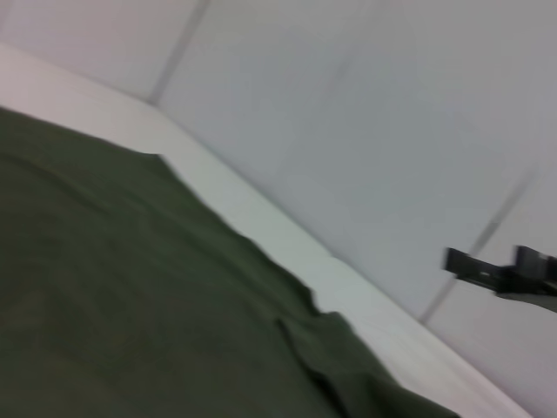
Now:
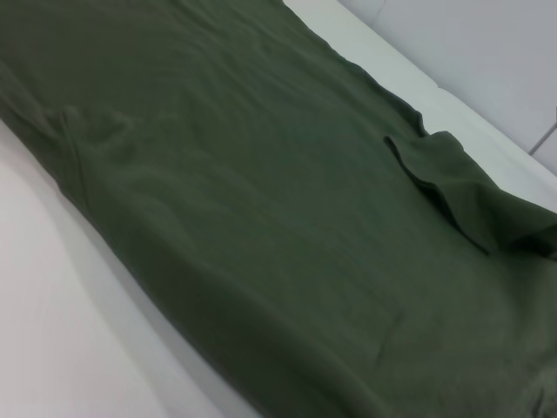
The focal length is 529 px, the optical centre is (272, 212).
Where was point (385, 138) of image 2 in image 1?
[277, 321]
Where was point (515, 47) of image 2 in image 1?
[397, 221]
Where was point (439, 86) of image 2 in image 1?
[331, 254]
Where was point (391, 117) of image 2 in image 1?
[283, 294]
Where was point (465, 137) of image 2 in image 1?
[357, 309]
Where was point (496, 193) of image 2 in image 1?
[388, 385]
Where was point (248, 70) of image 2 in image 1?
[131, 252]
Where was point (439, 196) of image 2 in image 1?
[331, 388]
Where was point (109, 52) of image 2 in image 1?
out of view
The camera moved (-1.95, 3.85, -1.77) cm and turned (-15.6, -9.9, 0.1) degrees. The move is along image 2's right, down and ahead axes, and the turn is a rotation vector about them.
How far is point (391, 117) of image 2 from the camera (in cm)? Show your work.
Same point in image 1: (283, 294)
Lens distortion: small
Corrected for the turn = (283, 294) rotated by (15.6, 9.9, -0.1) degrees = (376, 149)
Shift in y = 149 - 117 = 32 px
Pixels from centre = 149 - 212 = -63 px
Depth = (focal length · move down - pixels from centre · move ahead) / shift = (529 · 3.85 - (-63) · (-1.77)) / 32 = (2036.65 - 111.51) / 32 = 1925.14 / 32 = 60.2 cm
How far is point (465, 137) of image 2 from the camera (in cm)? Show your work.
Same point in image 1: (357, 309)
Lens distortion: small
Corrected for the turn = (357, 309) rotated by (15.6, 9.9, -0.1) degrees = (453, 164)
Shift in y = 164 - 137 = 27 px
Pixels from centre = 164 - 212 = -48 px
Depth = (focal length · move down - pixels from centre · move ahead) / shift = (529 · 3.85 - (-48) · (-1.77)) / 27 = (2036.65 - 84.96) / 27 = 1951.69 / 27 = 72.3 cm
